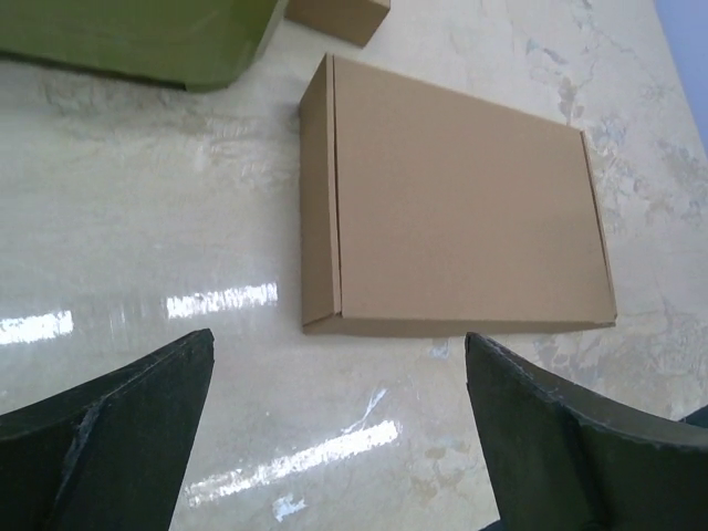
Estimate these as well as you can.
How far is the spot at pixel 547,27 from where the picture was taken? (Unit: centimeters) I'd estimate 52.5 centimeters.
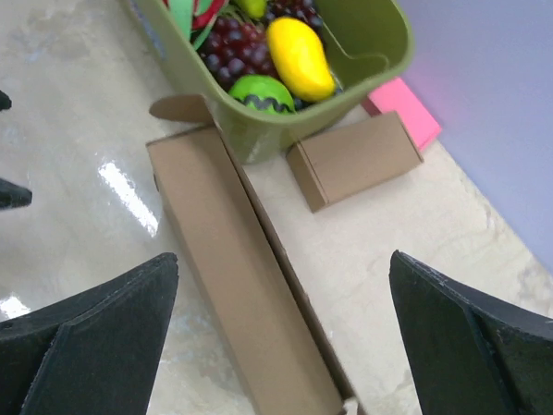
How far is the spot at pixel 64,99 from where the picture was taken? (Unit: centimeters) I'd estimate 46.9 centimeters.
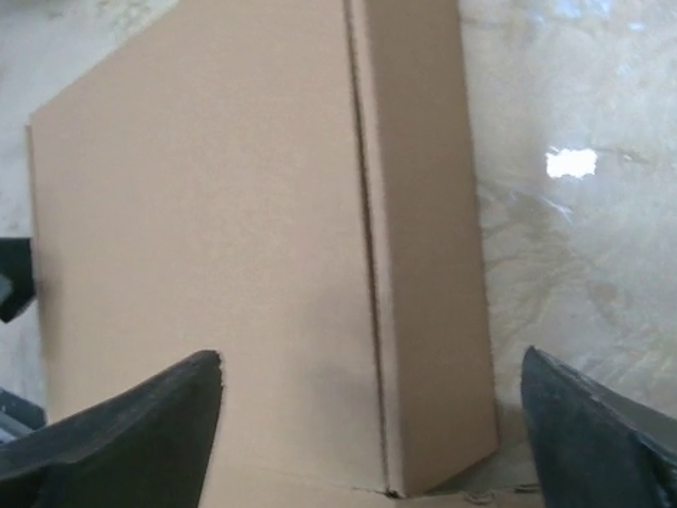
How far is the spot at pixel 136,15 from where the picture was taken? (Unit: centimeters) I'd estimate 38.0 centimeters.
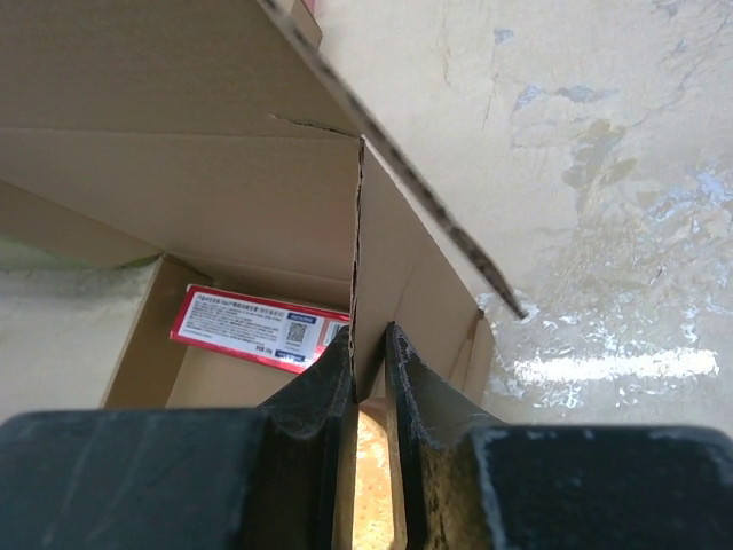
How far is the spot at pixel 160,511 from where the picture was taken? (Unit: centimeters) I'd estimate 3.0 centimeters.
